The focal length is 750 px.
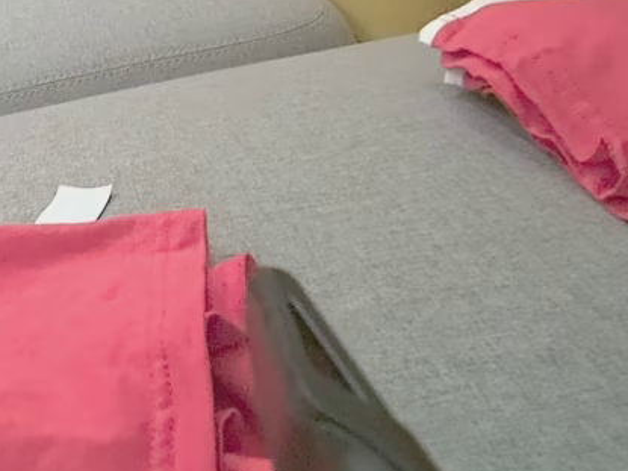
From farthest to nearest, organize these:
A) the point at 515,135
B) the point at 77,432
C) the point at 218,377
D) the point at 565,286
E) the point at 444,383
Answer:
the point at 515,135 > the point at 565,286 > the point at 444,383 > the point at 218,377 > the point at 77,432

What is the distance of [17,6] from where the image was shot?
64.4 cm

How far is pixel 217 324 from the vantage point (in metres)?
0.206

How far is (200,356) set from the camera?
0.616 feet

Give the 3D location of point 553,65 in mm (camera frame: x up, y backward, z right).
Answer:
(64, -319, 86)

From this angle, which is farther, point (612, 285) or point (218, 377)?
point (612, 285)

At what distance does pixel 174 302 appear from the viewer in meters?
0.209

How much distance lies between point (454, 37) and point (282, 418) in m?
0.305

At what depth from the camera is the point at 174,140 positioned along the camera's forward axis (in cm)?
35.2

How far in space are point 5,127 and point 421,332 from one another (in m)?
0.263

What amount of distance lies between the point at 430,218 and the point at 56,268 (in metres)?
0.134

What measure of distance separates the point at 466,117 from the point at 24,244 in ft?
0.680

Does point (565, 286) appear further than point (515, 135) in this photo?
No

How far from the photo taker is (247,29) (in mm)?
626

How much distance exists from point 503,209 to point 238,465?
0.156m

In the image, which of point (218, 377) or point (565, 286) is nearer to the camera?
point (218, 377)

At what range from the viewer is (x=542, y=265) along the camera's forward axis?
267mm

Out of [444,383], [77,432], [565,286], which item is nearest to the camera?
[77,432]

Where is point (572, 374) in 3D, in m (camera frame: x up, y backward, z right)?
(-0.038, -0.229, 0.067)

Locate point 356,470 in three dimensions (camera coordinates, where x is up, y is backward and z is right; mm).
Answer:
(-24, -80, 4)

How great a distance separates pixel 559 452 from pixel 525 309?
5.2cm

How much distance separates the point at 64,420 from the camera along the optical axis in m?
0.171

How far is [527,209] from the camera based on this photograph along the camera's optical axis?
293mm
